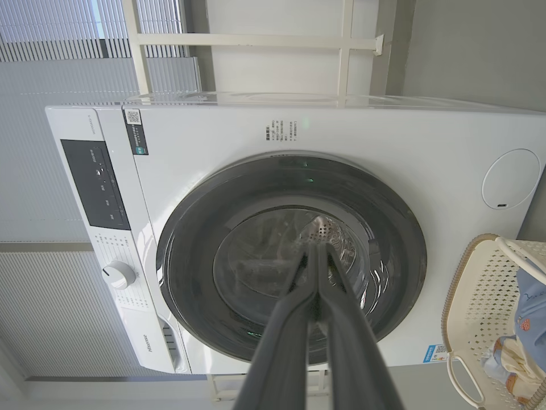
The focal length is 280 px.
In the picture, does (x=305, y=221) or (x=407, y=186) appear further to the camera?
(x=305, y=221)

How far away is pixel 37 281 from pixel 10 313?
12.95 inches

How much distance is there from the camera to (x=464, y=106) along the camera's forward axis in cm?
46.4

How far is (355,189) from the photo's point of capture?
401 millimetres

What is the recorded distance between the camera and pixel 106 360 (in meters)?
1.774

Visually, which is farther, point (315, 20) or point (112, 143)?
point (315, 20)

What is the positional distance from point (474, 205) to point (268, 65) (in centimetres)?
95.2

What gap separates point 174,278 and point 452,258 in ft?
1.657

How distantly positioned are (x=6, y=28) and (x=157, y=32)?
0.529 metres

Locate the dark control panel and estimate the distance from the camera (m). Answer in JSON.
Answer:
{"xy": [95, 184], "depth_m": 0.461}

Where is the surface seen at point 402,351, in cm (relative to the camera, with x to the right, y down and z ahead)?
(29.7, 33.8, 60.7)

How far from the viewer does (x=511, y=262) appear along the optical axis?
1.474 feet

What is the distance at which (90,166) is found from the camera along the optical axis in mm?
450

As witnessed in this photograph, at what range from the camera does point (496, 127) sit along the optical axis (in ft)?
1.269

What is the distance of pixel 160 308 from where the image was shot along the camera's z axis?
22.32 inches

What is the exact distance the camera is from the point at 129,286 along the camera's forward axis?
547 millimetres

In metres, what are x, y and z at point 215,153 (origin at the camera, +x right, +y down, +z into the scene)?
(-0.084, -0.076, 0.429)
